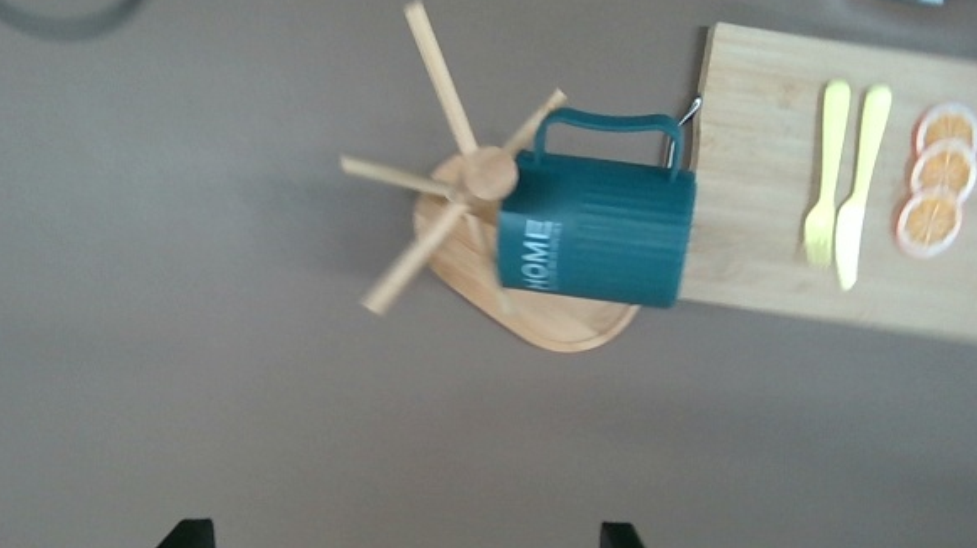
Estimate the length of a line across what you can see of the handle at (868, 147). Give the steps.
True span ≈ 9.7 cm
Opposite edges: (858, 199), (881, 85)
Span in the image = √((881 - 858)² + (199 - 85)²) = 116 px
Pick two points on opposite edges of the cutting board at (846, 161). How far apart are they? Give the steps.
True span ≈ 23.9 cm
Opposite edges: (824, 318), (863, 45)
Span in the image = √((863 - 824)² + (318 - 45)²) = 276 px
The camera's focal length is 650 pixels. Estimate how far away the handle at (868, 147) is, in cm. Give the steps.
Depth = focal length · true span / span in the image = 650 · 9.7 / 116 = 54.4 cm
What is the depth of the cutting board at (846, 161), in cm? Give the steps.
Depth = focal length · true span / span in the image = 650 · 23.9 / 276 = 56.3 cm
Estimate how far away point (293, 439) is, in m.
0.600
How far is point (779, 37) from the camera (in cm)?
55.5
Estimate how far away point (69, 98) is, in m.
0.559
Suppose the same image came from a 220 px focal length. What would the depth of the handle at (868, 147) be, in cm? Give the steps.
Depth = focal length · true span / span in the image = 220 · 9.7 / 116 = 18.4 cm
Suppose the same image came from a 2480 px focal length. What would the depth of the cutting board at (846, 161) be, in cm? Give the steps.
Depth = focal length · true span / span in the image = 2480 · 23.9 / 276 = 214.8 cm
